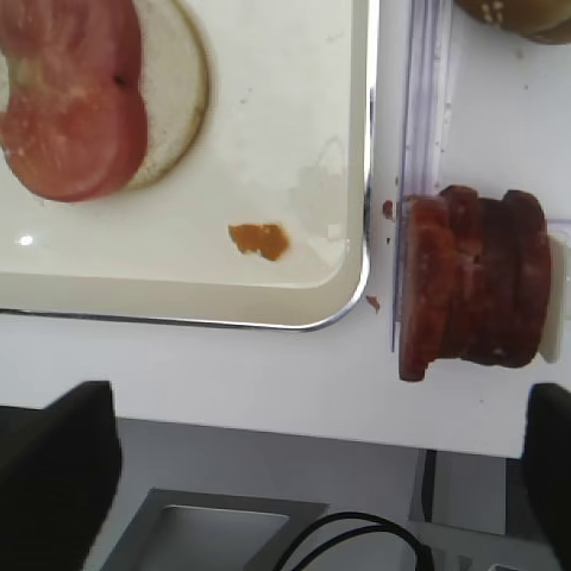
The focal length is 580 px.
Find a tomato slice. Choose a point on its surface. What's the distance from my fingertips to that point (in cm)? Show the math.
Where the fingertips would meet: at (321, 428), depth ~ 11.9 cm
Tomato slice: at (71, 130), depth ~ 22.0 cm
Ahead = object depth - fingertip depth = 22.0 - 11.9 = 10.1 cm
Right of the fingertips ~ -9.4 cm
Down from the fingertips ~ -8.5 cm
Straight-line distance = sqrt(ahead**2 + right**2 + down**2) = sqrt(10.1**2 + (-9.4)**2 + (-8.5)**2) = 16.2 cm
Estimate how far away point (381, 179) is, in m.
0.234
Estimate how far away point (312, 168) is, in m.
0.234
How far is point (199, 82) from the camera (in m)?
0.221
